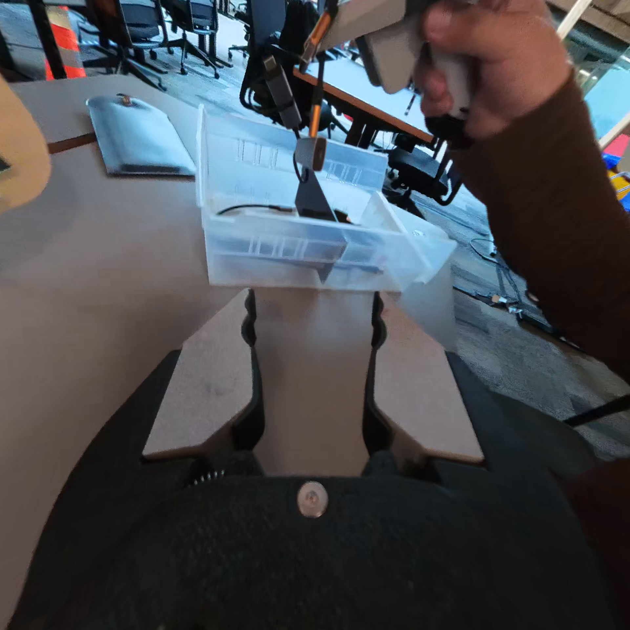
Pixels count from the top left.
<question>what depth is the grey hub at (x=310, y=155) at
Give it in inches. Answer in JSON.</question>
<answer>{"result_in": 8.1}</answer>
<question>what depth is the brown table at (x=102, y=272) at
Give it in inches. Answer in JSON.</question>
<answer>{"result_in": 10.1}</answer>
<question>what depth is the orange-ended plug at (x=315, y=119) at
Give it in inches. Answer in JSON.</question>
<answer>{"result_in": 8.0}</answer>
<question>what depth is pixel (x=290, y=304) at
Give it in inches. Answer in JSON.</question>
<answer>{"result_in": 12.1}</answer>
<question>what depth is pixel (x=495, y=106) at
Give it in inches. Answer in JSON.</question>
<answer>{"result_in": 8.3}</answer>
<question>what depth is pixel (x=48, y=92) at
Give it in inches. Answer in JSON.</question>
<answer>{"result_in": 16.4}</answer>
